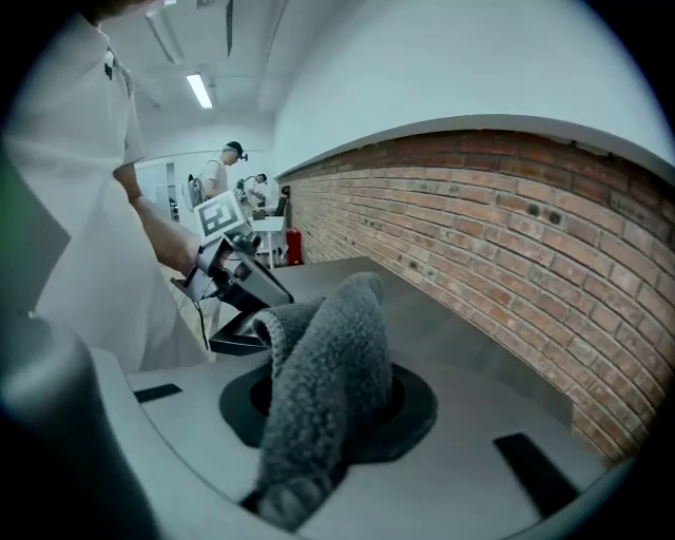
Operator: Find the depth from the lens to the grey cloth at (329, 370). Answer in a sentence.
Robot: Looking through the camera, the grey cloth at (329, 370) is about 59 millimeters away.
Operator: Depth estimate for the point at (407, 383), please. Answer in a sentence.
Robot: From the viewpoint of this photo, the point at (407, 383) is 64 millimeters away.
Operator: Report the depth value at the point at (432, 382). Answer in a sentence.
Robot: As far as I can tell, the point at (432, 382) is 309 millimeters from the camera.
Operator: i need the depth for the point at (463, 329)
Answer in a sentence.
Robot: The z-distance from the camera to the point at (463, 329) is 466 millimeters.
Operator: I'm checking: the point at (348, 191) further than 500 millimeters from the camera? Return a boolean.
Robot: true
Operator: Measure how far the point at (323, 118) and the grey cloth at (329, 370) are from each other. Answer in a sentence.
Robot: The actual distance between the point at (323, 118) and the grey cloth at (329, 370) is close to 1558 millimeters.
